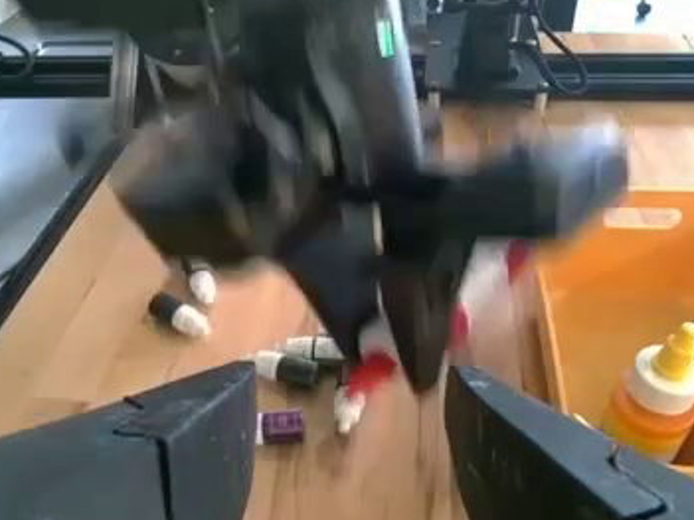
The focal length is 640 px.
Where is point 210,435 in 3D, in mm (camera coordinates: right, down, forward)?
(-17, 22, 77)

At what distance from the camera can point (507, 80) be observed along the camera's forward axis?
2.203ft

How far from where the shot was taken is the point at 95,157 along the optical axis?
2.021 feet

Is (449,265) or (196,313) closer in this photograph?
(449,265)

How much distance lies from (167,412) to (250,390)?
24 millimetres

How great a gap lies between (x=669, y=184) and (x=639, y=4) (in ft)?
9.52

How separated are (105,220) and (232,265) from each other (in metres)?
0.39

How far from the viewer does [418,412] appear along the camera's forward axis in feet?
1.26

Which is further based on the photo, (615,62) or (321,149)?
(615,62)

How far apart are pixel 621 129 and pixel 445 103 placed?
16.9 cm

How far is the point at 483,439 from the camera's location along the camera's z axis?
9.0 centimetres

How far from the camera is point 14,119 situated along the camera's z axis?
8.309 feet

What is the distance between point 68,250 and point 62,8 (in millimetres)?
401

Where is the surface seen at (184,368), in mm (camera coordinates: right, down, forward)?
(-106, 71, 412)

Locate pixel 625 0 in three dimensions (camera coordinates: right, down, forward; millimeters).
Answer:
(1280, -1195, 3093)

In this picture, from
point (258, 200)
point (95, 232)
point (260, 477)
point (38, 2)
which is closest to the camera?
point (38, 2)

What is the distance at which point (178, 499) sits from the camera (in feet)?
0.21

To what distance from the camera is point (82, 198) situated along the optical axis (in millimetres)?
563

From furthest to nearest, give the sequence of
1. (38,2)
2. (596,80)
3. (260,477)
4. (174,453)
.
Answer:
1. (596,80)
2. (260,477)
3. (38,2)
4. (174,453)

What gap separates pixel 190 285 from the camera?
0.46 meters

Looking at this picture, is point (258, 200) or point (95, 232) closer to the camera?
point (258, 200)

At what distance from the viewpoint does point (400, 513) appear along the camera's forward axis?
0.34m

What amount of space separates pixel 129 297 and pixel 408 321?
0.29 m
